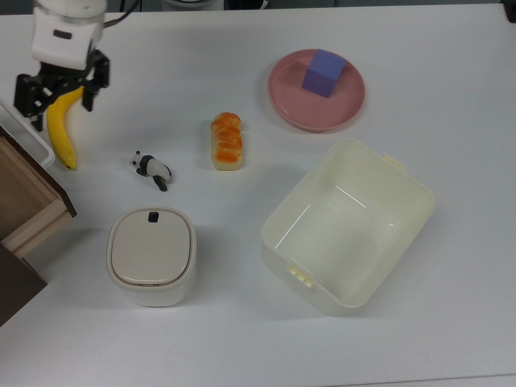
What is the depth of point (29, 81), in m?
0.66
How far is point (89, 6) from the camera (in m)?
0.59
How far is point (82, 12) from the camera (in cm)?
59.0
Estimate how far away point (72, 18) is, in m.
0.59
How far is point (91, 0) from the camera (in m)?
0.59
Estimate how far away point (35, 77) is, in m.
0.67
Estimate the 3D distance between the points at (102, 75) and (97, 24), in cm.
14.8
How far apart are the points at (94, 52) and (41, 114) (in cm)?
12.9
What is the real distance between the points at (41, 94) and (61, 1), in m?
0.17
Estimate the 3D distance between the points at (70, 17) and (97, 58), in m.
0.14
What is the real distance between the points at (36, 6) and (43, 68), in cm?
9.5
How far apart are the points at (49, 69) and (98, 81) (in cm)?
11.7
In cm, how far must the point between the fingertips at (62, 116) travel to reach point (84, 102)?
4.4
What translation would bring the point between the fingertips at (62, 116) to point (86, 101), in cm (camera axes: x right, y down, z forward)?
3.4, -2.7, 1.5
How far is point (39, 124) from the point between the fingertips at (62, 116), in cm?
5.2
